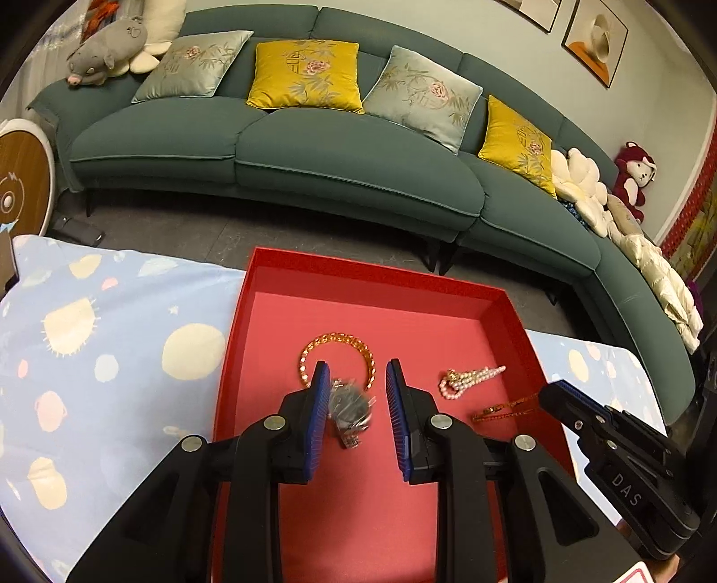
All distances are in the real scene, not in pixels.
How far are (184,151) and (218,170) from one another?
0.117 meters

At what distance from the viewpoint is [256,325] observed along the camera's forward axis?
20.6 centimetres

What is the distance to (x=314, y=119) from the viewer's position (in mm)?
684

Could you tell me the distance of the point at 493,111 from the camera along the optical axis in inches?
36.40

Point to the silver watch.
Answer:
(350, 411)

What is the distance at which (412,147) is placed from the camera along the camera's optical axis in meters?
0.732

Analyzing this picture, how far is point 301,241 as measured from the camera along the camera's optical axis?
35.55 inches

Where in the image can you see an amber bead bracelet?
(336, 345)

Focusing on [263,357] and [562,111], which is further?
[562,111]

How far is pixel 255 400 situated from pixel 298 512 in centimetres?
8.0

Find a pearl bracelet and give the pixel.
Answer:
[471, 376]

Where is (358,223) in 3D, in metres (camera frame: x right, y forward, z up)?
(-0.007, 1.064, 0.306)

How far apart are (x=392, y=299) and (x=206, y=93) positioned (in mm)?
1030

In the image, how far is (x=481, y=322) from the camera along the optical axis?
282mm

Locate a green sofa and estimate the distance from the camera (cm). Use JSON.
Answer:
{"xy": [313, 148], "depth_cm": 60.9}

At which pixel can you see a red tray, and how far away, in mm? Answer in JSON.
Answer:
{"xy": [488, 305], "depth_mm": 269}

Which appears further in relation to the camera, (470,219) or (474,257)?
(474,257)

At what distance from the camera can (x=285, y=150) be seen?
1.956 ft

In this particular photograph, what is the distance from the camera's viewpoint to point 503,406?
205 millimetres

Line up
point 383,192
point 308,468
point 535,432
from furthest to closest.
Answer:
1. point 383,192
2. point 535,432
3. point 308,468

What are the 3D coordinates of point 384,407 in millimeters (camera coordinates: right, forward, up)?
(18, 194, -78)

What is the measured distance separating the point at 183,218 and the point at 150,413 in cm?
93.2
